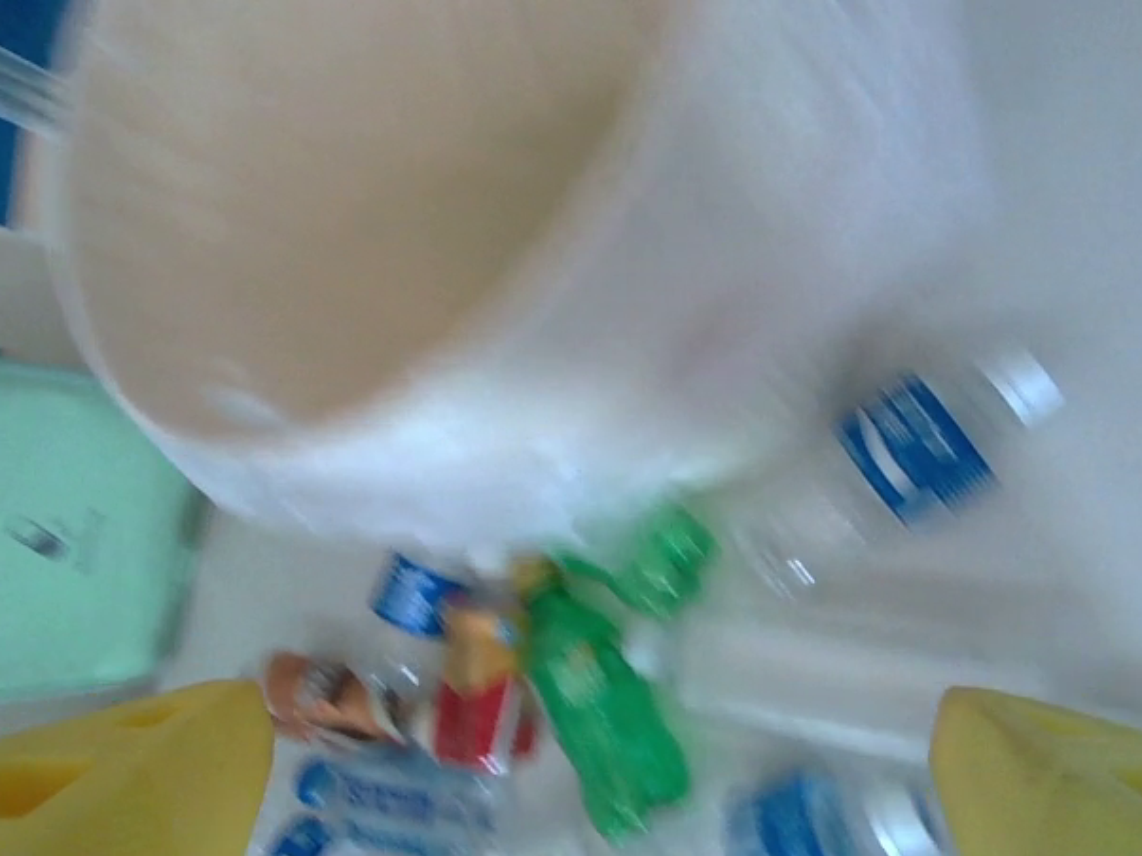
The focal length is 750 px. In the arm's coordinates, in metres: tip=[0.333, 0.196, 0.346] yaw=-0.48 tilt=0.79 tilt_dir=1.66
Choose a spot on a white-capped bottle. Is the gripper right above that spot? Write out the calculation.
White-capped bottle: at (913, 453)
Spot straight below the gripper: (911, 620)
Offset right in the picture ~ 0.012 m
Offset up in the picture ~ 0.076 m
Picture right, in the arm's axes = (cos(yaw), sin(yaw)) = (cos(-0.48), sin(-0.48)) = (0.887, -0.462)
Picture up, in the arm's axes = (-sin(yaw), cos(yaw)) = (0.462, 0.887)
Move = offset right * picture right + offset up * picture up = 0.012 * (0.887, -0.462) + 0.076 * (0.462, 0.887) = (0.046, 0.062) m
New position = tip + move = (0.333, 0.196) + (0.046, 0.062) = (0.379, 0.258) m
Distance to move = sqrt(0.046**2 + 0.062**2) = 0.077 m
Lined up (within 0.02 m)? 0.077 >= 0.02, so no
